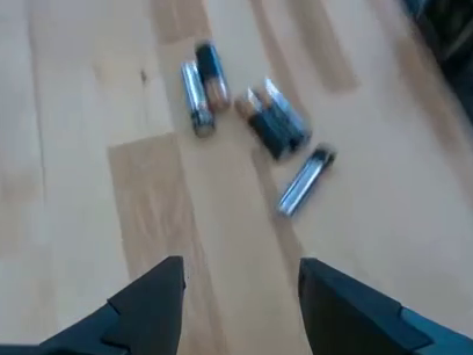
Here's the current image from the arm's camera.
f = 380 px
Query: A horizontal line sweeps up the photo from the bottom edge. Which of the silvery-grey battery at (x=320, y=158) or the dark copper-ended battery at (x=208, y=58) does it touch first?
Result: The silvery-grey battery
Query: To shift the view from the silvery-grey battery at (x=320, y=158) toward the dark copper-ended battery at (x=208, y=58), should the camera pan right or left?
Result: Left
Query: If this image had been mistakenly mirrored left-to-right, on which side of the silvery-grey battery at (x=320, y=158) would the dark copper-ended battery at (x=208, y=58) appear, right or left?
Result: Right
